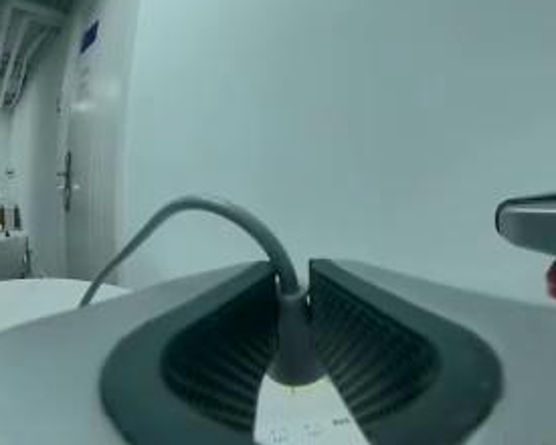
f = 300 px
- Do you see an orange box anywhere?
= No
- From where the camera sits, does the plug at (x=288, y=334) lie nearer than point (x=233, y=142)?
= Yes
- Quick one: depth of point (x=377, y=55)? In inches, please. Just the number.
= 15.2
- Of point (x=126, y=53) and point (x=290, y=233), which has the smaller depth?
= point (x=290, y=233)
